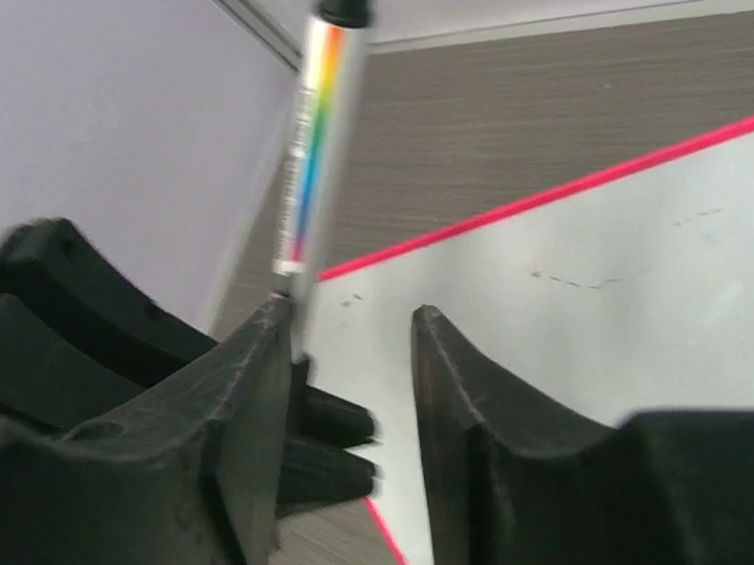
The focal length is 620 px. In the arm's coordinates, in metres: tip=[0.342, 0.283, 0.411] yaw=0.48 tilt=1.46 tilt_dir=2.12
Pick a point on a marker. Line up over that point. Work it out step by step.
Marker: at (337, 29)
Spot straight below the gripper: (685, 520)
Gap right in the image ≈ 0.039 m (as if seen from straight overhead; perspective puts the point's pixel left of the landing spot)
Gap up in the image ≈ 0.020 m
Image right, in the arm's axes = (cos(yaw), sin(yaw)) = (cos(0.48), sin(0.48)) = (0.887, 0.462)
Image up, in the arm's axes = (-sin(yaw), cos(yaw)) = (-0.462, 0.887)
Move = gap right × image right + gap up × image up = 0.039 × (0.887, 0.462) + 0.020 × (-0.462, 0.887) = (0.025, 0.036) m
Goal = tip + move = (0.342, 0.283) + (0.025, 0.036) = (0.367, 0.319) m
Length of the move = √(0.025² + 0.036²) = 0.044 m
Lined up before moving (within 0.02 m)? 0.044 ≥ 0.02, so no
